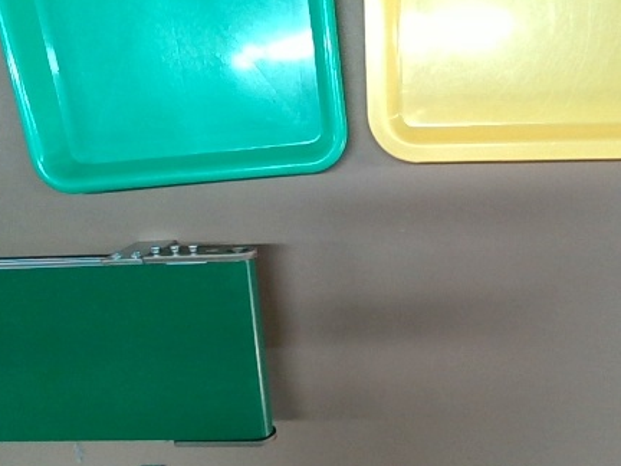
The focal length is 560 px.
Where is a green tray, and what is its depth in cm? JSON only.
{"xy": [173, 59], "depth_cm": 43.3}
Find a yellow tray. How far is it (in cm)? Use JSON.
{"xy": [518, 45], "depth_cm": 41.5}
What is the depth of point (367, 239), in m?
0.466
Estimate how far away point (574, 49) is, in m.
0.415
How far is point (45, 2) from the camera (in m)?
0.425
